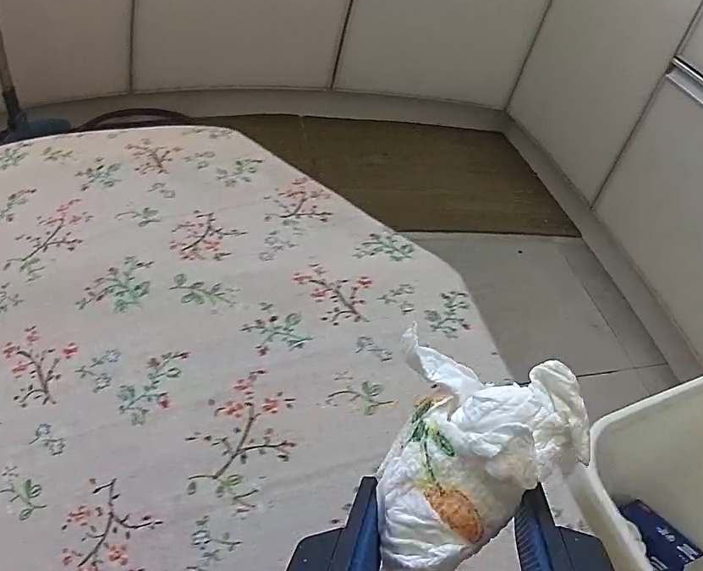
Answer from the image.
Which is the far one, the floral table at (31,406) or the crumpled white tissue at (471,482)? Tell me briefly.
Probably the floral table.
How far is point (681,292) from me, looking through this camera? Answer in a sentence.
It's about 664 mm away.
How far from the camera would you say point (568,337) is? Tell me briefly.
742 mm from the camera.
